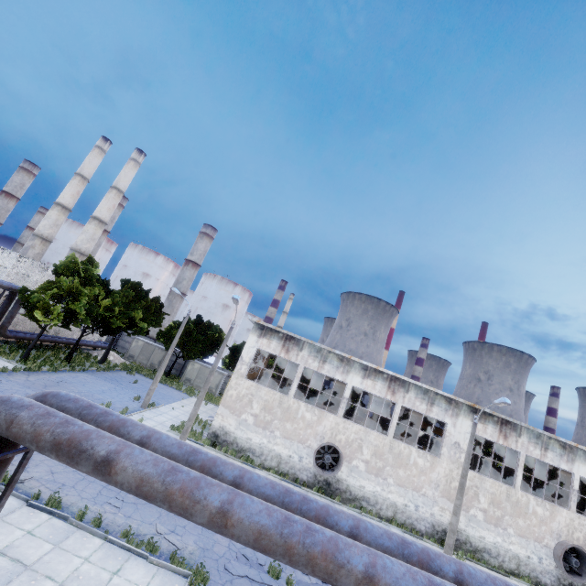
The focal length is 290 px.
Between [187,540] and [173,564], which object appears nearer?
[173,564]

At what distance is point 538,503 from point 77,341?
1632 inches

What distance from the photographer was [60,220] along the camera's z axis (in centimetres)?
4934

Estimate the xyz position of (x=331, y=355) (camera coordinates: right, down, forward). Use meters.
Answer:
(3.17, 5.11, 23.86)

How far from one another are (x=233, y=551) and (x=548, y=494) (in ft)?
143

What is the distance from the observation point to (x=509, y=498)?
70.6 ft

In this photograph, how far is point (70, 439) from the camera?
4.44 metres

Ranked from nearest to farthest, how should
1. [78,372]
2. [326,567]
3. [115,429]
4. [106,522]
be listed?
[326,567] < [115,429] < [106,522] < [78,372]

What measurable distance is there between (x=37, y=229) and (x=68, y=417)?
58692 mm

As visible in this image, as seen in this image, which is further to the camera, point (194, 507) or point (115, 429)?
point (115, 429)

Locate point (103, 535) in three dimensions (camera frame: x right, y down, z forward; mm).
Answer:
(-6332, 8111, 9812)

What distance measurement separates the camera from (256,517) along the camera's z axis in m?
4.25

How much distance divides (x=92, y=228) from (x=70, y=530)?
163 feet

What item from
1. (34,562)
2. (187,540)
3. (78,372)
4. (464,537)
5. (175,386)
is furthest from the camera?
(175,386)

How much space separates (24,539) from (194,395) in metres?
29.4

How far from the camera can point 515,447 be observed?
2239 cm

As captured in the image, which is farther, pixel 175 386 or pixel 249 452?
pixel 175 386

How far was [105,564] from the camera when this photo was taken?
8.93 m

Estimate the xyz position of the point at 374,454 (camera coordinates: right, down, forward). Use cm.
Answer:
(611, 1219, 2209)

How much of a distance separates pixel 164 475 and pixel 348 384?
67.2 ft

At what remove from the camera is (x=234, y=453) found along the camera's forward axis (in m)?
21.8

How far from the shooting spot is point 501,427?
2272 centimetres

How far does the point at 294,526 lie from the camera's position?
14.1 ft
